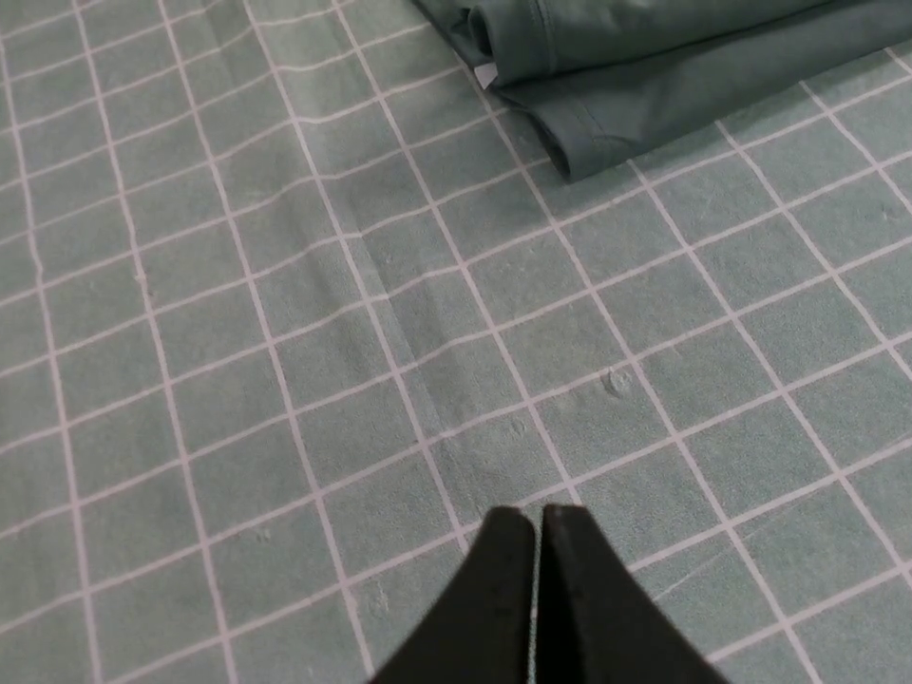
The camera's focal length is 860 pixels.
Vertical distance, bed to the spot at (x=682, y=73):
2.5 cm
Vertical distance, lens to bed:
32.2 cm
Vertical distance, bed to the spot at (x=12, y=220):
0.0 cm
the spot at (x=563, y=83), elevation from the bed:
2.7 cm
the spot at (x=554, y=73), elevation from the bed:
3.1 cm
